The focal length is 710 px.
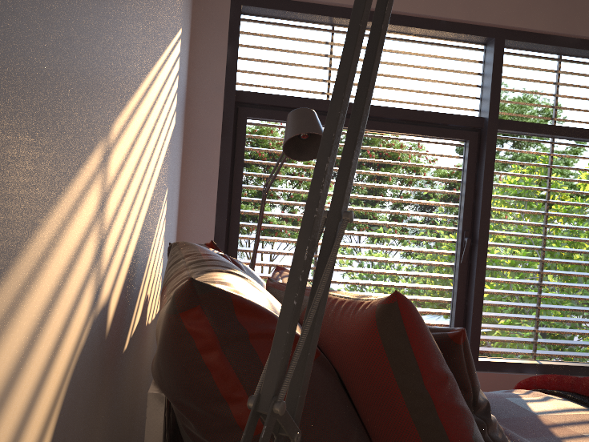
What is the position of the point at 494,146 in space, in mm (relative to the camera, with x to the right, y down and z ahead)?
(1132, -418, 4006)

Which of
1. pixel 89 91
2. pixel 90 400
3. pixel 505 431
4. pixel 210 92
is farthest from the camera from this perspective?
pixel 210 92

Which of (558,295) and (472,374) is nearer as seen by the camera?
(472,374)

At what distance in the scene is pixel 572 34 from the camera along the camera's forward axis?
4024 mm

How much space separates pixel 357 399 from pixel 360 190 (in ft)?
9.11

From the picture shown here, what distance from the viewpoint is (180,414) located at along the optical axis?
1196mm

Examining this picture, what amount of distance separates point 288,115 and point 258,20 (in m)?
1.23

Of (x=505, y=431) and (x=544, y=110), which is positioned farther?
(x=544, y=110)

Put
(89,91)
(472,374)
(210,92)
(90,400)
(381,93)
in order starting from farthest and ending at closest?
1. (381,93)
2. (210,92)
3. (472,374)
4. (90,400)
5. (89,91)

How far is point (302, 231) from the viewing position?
1.54 feet

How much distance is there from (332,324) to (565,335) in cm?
324

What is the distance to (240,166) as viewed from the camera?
3.91 m

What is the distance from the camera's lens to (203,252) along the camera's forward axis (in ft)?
5.37

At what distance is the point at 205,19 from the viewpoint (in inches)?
149

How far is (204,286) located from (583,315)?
12.1 ft

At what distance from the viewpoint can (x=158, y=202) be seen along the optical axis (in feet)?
7.35

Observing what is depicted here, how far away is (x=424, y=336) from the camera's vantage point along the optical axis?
4.02ft

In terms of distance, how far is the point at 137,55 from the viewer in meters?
1.43

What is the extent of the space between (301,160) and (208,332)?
1.97 metres

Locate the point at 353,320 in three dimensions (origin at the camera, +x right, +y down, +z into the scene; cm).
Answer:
(11, 18, 127)

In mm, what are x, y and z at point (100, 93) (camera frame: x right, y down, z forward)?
(-269, -177, 1016)

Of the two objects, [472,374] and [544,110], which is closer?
[472,374]

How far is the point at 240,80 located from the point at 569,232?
6.95 ft
